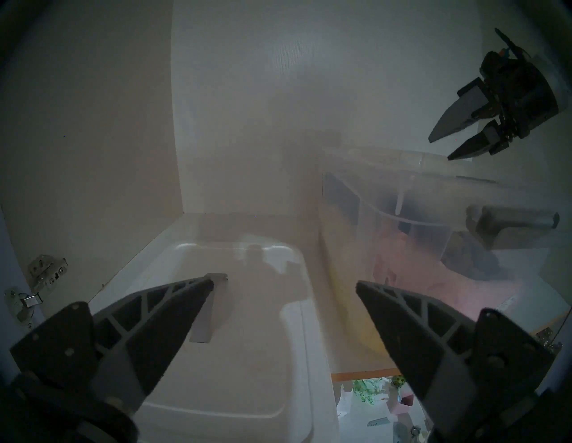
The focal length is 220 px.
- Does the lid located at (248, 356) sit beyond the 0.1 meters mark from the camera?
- Yes
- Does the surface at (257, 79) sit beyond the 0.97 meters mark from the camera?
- No
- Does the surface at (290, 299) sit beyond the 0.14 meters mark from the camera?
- Yes
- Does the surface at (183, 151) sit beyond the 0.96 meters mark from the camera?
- No
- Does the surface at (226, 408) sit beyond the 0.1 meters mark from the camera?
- Yes
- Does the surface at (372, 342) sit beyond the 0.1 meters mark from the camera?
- Yes
